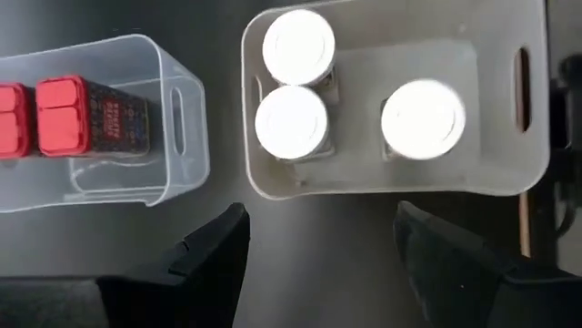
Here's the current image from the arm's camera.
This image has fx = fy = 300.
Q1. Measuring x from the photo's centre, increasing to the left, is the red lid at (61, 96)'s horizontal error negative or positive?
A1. Positive.

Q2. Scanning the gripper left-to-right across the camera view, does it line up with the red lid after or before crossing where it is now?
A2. Before.

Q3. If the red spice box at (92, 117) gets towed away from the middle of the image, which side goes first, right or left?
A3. Left.

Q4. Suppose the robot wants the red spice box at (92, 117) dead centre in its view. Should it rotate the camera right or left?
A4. Left.

